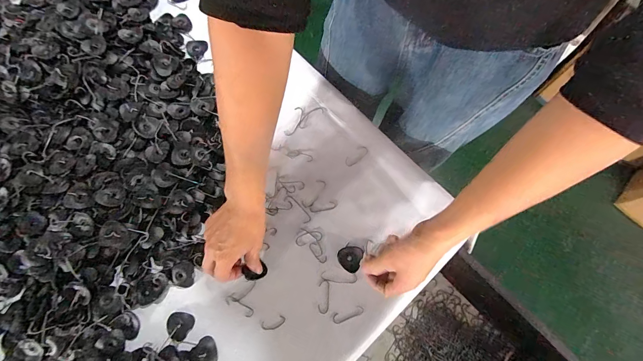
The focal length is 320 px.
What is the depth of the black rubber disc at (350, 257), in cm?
45.0
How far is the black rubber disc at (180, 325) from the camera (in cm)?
42.2
